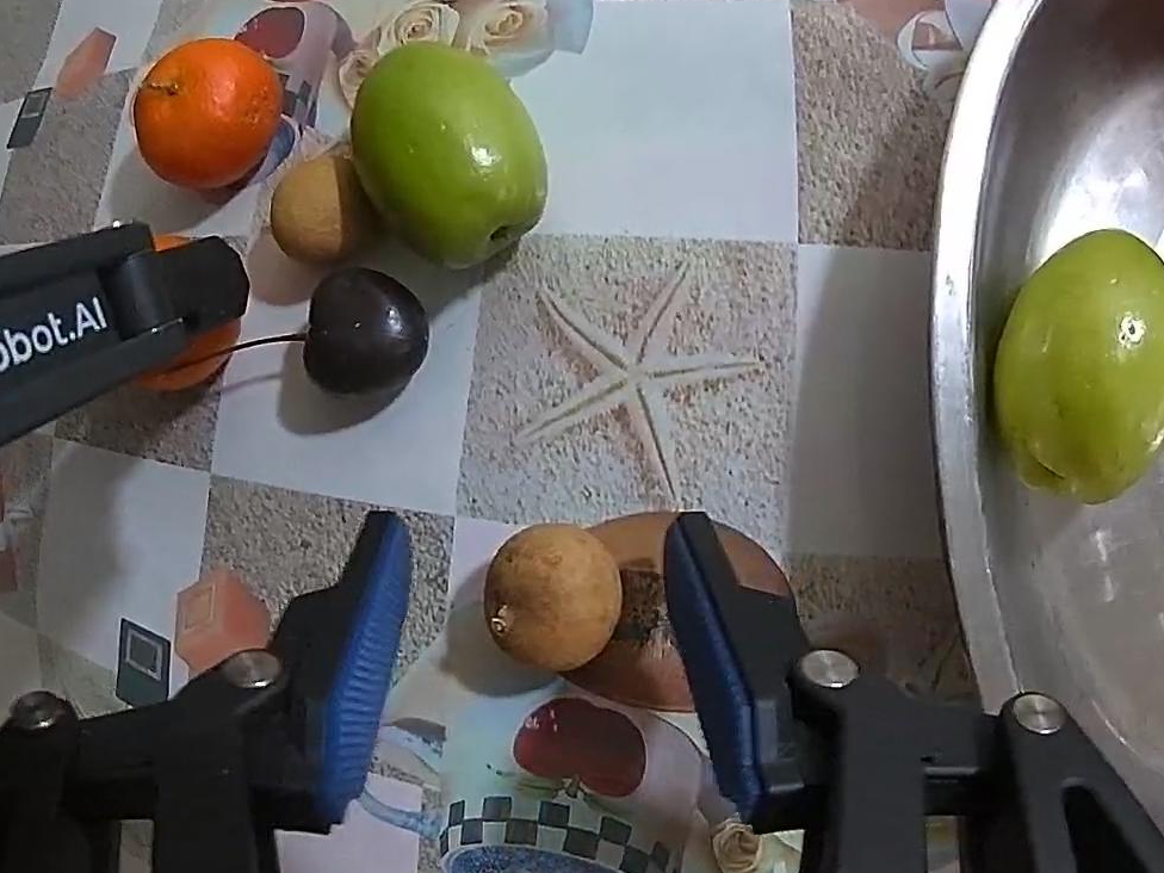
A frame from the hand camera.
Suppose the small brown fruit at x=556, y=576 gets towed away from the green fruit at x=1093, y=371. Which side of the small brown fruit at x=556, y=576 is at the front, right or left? Left.
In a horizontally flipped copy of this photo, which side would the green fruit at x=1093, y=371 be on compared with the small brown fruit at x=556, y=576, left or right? Left.
